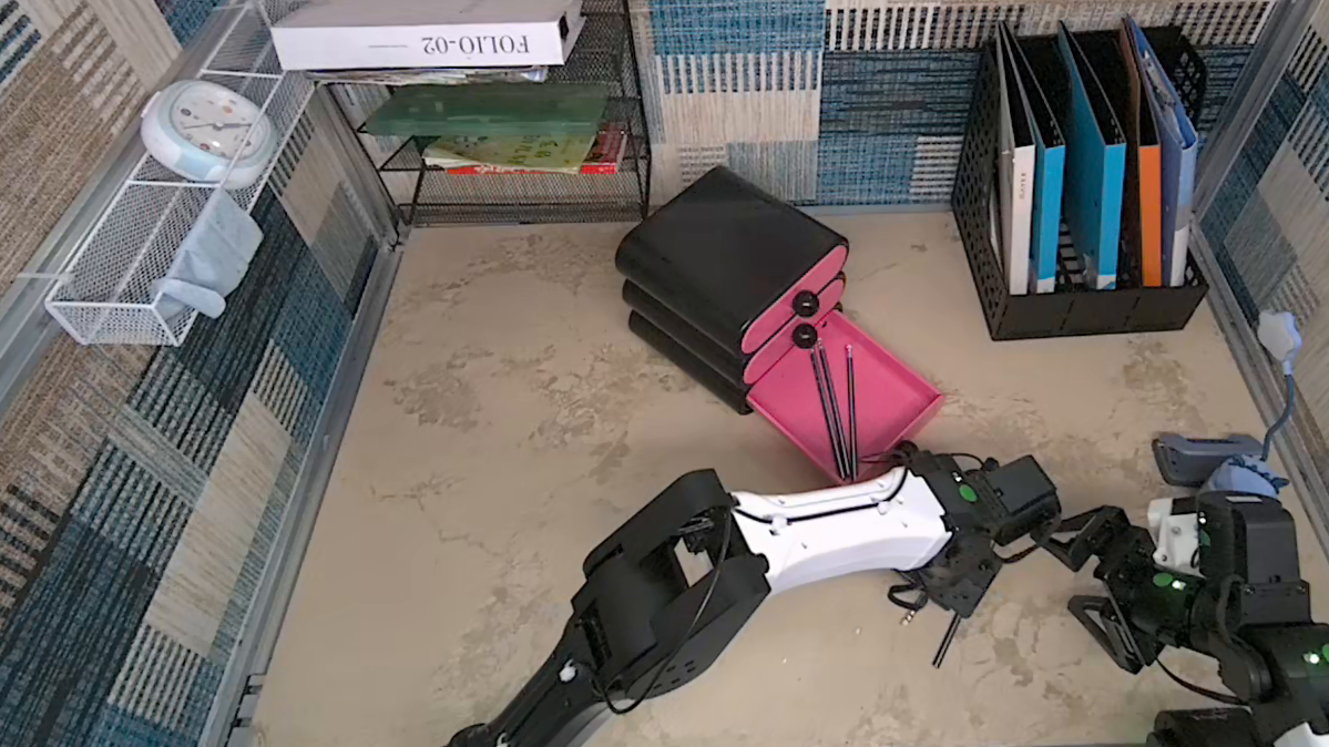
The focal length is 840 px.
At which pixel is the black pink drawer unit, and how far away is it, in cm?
(749, 313), 88.6 cm
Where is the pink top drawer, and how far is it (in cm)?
(805, 288), 92.9 cm
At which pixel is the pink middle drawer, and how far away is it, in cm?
(777, 345), 94.8 cm
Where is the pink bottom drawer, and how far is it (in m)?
(892, 396), 1.019 m
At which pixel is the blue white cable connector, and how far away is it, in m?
(1279, 333), 0.799 m
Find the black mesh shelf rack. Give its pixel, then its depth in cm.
(565, 142), 104.3 cm
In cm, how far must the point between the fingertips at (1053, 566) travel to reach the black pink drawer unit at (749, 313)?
38.5
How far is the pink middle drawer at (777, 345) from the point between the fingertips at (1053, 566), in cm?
36.1
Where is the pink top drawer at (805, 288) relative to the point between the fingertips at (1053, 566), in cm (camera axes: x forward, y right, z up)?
13.3, -22.8, 26.4
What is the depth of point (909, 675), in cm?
83.5
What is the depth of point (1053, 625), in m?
0.863
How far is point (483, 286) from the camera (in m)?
1.160
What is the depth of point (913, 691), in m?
0.823
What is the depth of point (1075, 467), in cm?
97.2
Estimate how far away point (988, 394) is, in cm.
103.1
